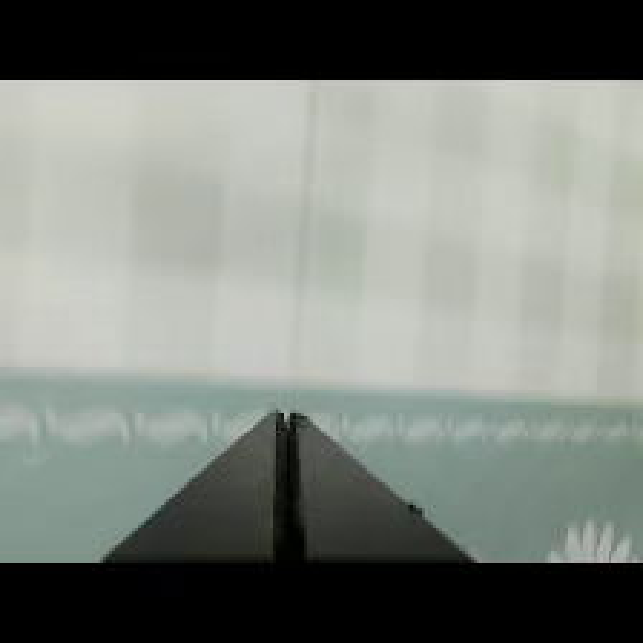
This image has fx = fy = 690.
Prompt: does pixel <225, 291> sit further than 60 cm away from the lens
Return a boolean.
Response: False

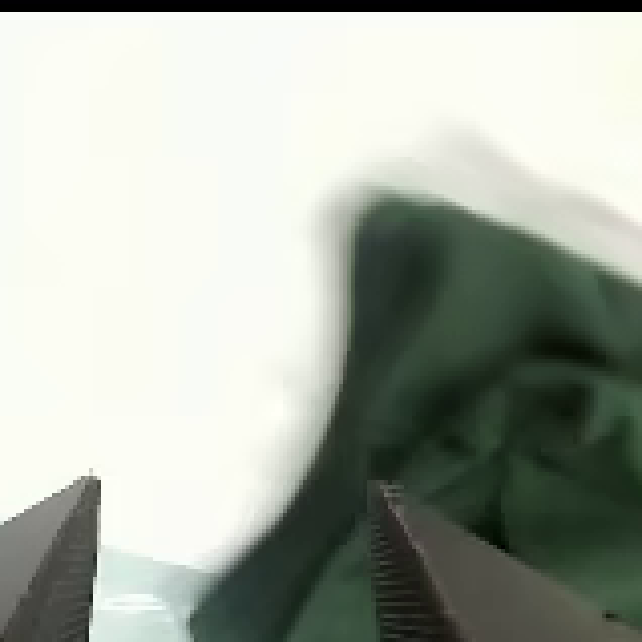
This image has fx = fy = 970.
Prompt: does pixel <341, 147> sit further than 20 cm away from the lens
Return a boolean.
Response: True

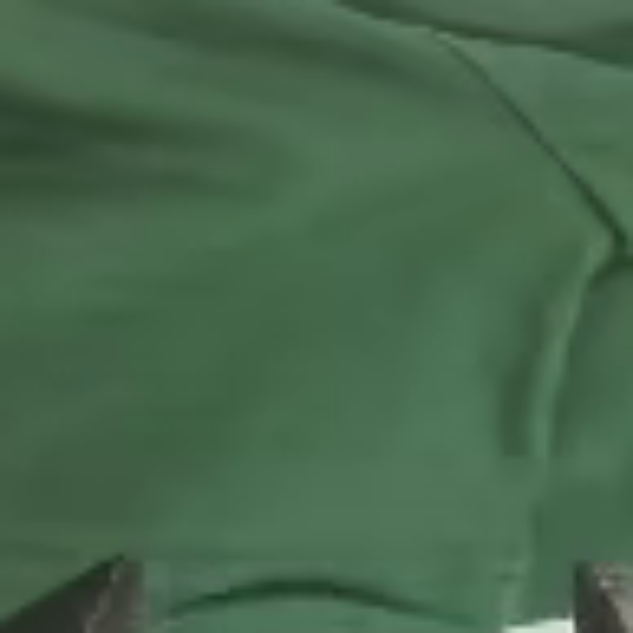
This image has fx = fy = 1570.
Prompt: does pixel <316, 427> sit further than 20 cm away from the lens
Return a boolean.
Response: True

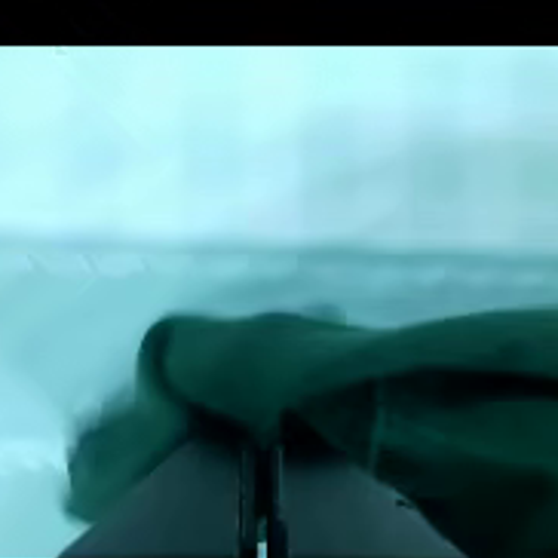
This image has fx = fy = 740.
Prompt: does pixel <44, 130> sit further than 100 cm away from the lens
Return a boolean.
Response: False

